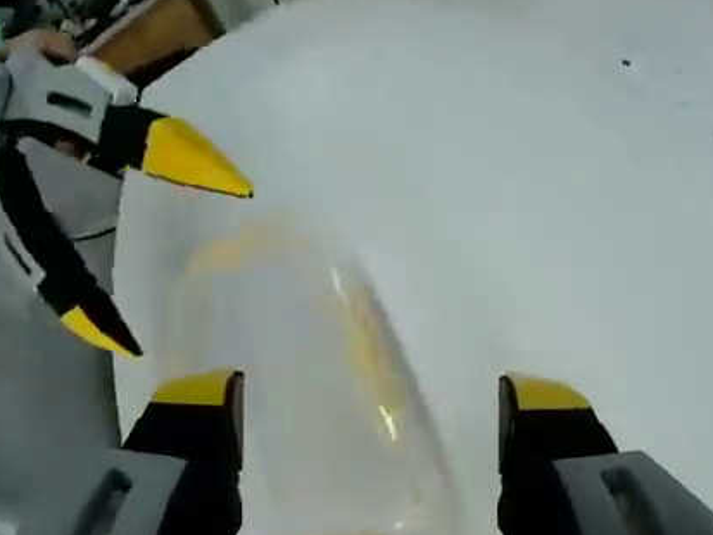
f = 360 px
Prompt: depth of the spot at pixel (406,513)
Response: Roughly 18.0 centimetres.

Prompt: Which is nearest the camera out of the spot at pixel (268,361) and the spot at pixel (173,133)?
Response: The spot at pixel (173,133).

Prompt: Which one's further back, the spot at pixel (95,116) or the spot at pixel (133,363)?
Response: The spot at pixel (133,363).

